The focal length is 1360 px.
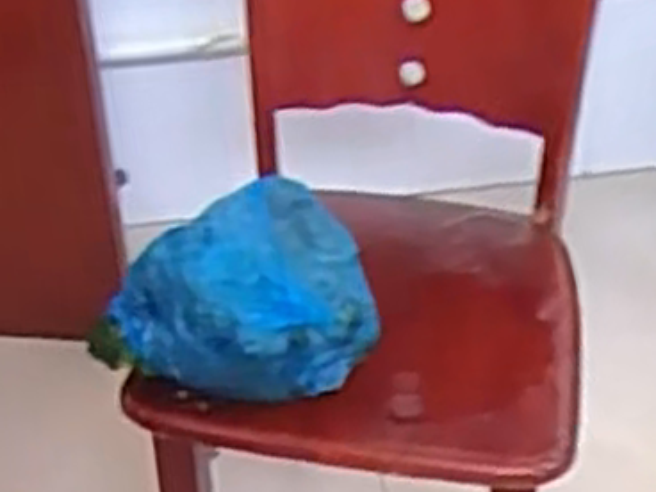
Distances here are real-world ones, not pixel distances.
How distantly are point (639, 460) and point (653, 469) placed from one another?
22 millimetres

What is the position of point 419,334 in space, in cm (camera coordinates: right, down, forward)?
(9.2, 9.0, 138.2)

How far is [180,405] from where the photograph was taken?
52.52 inches

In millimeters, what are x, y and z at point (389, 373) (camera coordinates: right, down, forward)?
(61, 128, 1362)

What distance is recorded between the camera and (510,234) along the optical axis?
61.24 inches

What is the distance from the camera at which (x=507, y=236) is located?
155.2cm

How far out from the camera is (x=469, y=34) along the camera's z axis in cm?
152.0

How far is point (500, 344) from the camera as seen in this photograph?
1382 millimetres

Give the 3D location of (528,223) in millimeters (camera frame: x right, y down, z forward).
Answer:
(227, -24, 1564)

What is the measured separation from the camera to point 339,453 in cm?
127.2

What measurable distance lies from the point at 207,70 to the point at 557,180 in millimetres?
848

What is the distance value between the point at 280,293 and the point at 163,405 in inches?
7.50

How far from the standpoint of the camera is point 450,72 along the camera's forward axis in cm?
156.2

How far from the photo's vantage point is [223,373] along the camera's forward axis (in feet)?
4.15

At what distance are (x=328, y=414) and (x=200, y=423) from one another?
132 mm

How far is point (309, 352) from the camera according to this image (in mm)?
1238

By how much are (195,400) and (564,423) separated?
0.36 meters
